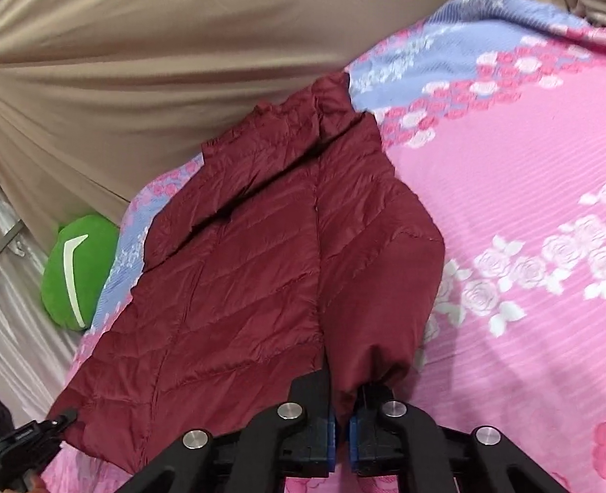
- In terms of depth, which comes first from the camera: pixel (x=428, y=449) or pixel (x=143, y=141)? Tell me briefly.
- Going with pixel (x=428, y=449).
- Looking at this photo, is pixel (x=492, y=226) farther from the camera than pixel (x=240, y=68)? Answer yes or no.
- No
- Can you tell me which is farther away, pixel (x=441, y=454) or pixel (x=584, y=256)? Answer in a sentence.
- I'd go with pixel (x=584, y=256).
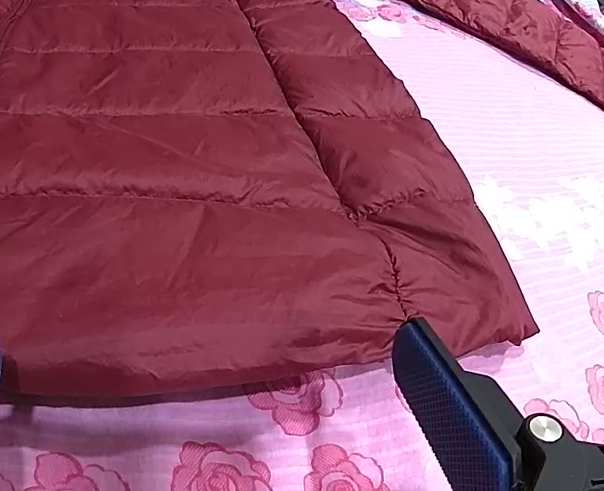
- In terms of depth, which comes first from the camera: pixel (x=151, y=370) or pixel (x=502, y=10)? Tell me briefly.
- Going with pixel (x=151, y=370).
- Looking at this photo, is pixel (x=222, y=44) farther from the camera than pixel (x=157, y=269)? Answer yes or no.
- Yes
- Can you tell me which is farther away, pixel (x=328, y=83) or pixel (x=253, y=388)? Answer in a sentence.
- I'd go with pixel (x=328, y=83).
